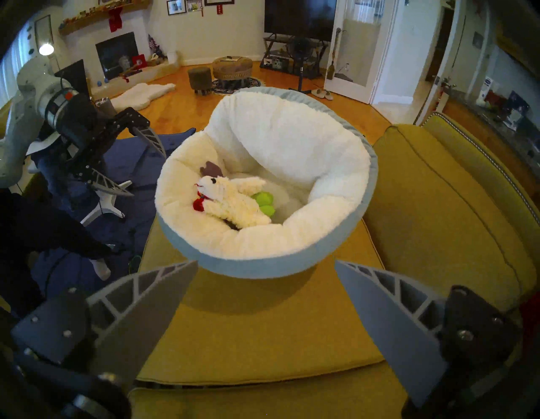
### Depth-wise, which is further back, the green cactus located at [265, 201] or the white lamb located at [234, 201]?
The green cactus

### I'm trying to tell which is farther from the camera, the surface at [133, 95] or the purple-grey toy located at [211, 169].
The surface at [133, 95]

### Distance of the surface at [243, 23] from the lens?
About 359.9cm

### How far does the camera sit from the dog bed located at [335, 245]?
About 35.9cm

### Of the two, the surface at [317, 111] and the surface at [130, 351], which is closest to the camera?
The surface at [130, 351]

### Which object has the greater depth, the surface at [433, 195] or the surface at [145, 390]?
The surface at [433, 195]

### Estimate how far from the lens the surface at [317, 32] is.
About 312.5cm

